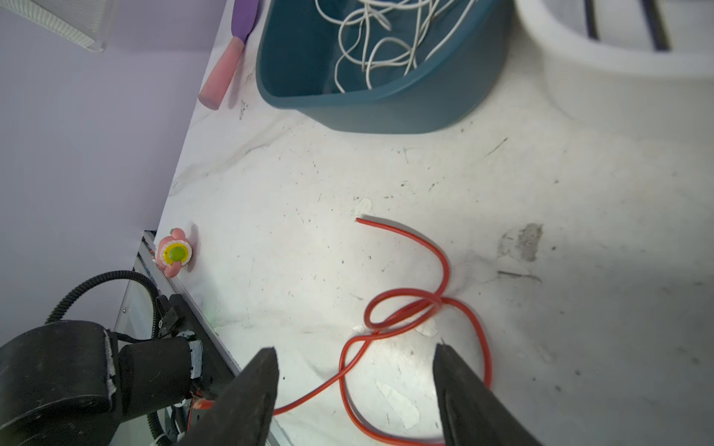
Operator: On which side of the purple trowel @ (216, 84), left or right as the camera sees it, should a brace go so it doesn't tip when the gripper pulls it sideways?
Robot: right
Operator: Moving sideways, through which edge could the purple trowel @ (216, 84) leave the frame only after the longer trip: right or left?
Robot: right
